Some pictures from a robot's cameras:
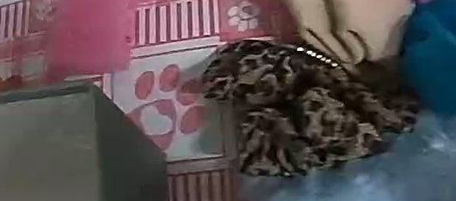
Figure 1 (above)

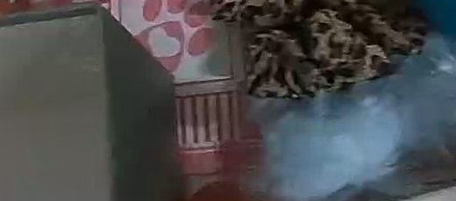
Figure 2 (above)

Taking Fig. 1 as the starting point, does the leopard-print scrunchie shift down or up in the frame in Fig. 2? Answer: up
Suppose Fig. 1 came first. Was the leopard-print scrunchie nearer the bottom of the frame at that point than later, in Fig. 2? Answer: yes
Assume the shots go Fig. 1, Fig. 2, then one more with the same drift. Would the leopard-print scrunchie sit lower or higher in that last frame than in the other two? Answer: higher
